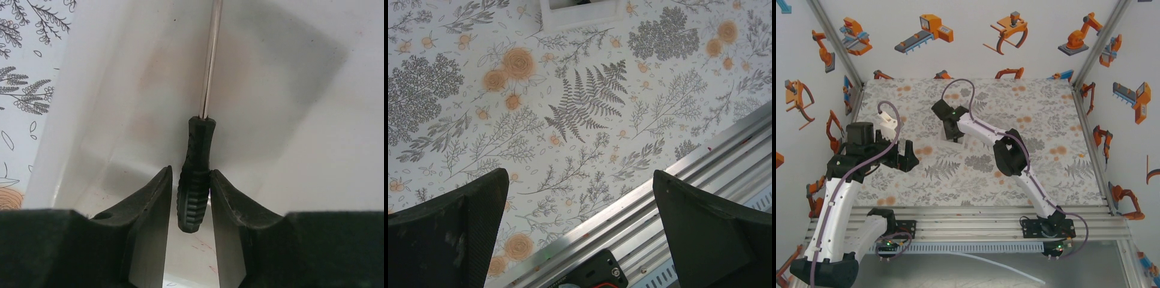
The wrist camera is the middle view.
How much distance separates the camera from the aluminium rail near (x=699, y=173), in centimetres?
Approximately 40.7 centimetres.

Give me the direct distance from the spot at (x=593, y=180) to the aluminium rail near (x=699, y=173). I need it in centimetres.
Estimated: 19.4 centimetres.

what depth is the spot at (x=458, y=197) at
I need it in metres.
It's about 0.092 metres away.

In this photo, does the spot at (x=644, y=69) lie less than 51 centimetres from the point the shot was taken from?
yes

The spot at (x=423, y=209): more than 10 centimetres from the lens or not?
no

